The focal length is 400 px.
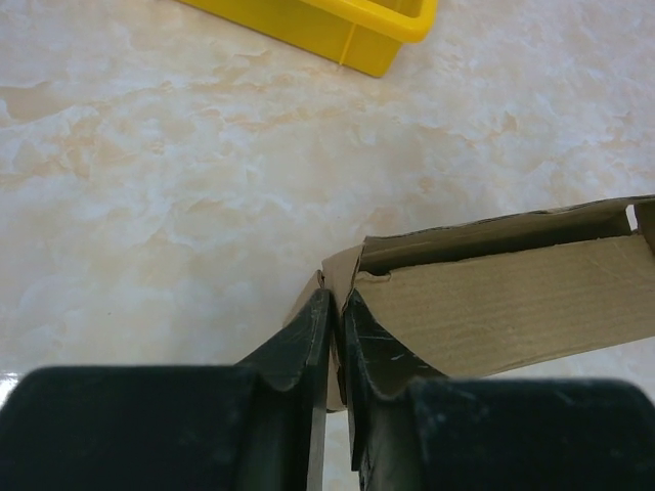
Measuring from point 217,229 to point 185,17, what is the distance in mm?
173

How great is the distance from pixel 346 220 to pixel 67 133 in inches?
7.10

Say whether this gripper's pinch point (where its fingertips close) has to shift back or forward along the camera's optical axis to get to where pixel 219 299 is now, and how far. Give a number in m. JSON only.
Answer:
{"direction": "forward", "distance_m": 0.079}

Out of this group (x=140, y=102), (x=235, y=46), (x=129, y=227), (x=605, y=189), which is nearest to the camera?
(x=129, y=227)

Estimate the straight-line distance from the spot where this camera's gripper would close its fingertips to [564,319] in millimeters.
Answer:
106

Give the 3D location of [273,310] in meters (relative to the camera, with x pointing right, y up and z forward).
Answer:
(-0.034, -0.038, 0.234)

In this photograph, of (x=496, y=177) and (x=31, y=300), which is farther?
(x=496, y=177)

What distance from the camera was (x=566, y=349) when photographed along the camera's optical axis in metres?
0.172

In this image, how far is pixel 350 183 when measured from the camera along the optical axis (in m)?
0.278

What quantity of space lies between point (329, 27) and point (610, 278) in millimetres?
235

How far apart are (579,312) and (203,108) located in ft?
0.825

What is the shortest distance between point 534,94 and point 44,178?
15.30 inches

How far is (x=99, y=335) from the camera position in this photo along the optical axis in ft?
0.679

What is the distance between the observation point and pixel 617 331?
178mm

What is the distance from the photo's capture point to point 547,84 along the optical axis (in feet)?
1.222

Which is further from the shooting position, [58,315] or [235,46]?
[235,46]

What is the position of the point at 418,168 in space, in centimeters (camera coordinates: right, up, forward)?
(6.4, 5.8, 29.8)

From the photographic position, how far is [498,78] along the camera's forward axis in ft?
1.175

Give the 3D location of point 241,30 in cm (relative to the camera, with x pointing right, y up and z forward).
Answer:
(-7.0, 16.5, 30.3)

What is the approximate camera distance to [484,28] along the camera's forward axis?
1.244 ft

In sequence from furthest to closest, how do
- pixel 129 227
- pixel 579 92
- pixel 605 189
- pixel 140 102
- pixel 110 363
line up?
pixel 579 92 → pixel 605 189 → pixel 140 102 → pixel 129 227 → pixel 110 363

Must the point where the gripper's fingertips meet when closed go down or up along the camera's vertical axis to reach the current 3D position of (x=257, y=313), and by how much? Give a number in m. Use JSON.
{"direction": "down", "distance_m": 0.020}

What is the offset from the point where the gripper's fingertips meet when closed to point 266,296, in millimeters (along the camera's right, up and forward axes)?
(-40, -10, 87)

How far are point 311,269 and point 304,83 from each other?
14.7 centimetres

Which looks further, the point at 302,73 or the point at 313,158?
the point at 302,73

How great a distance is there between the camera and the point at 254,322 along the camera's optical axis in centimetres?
22.9

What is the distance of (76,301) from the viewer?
210mm
